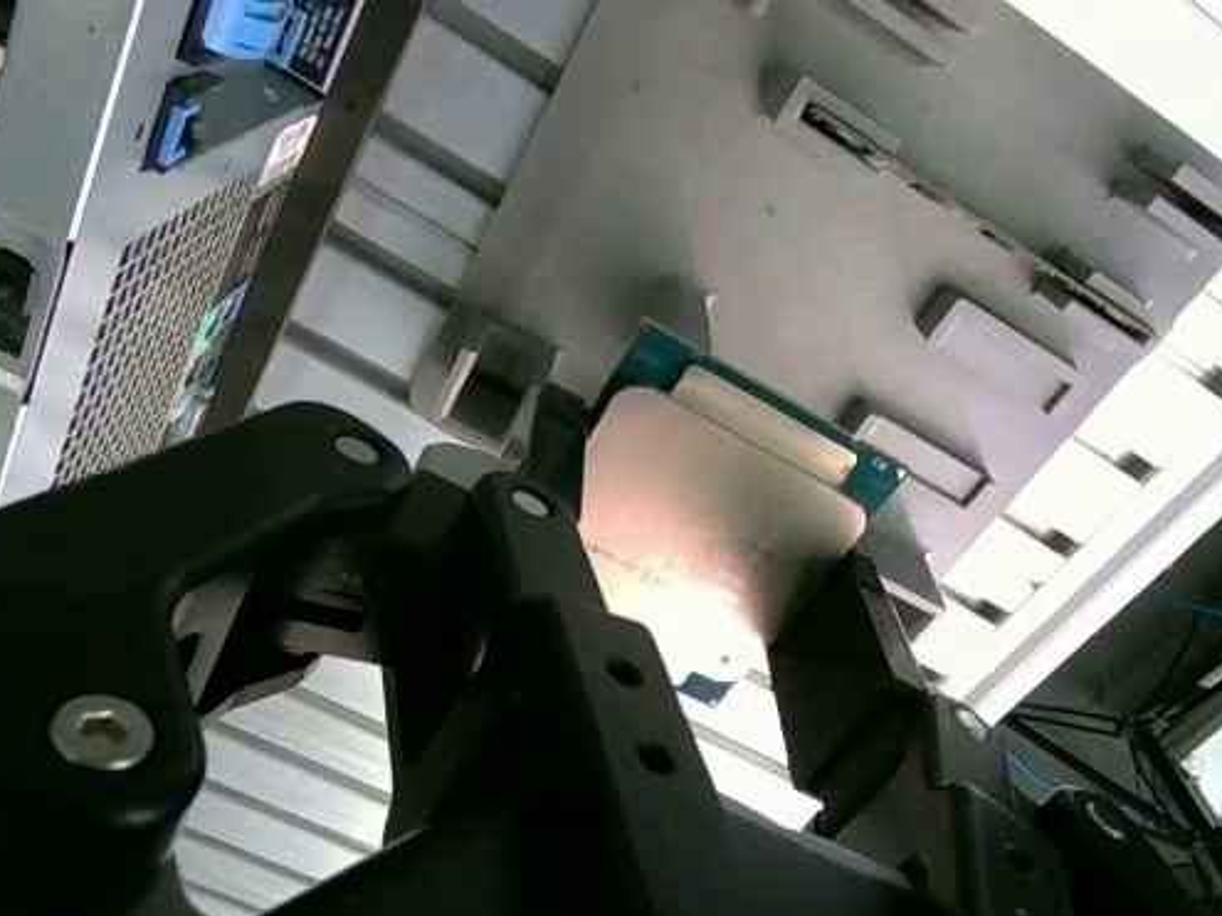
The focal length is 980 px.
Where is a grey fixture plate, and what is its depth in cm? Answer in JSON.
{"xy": [667, 174], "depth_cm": 31.2}
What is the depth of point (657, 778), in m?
0.078
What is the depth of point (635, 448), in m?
0.141
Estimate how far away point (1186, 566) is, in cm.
135.7
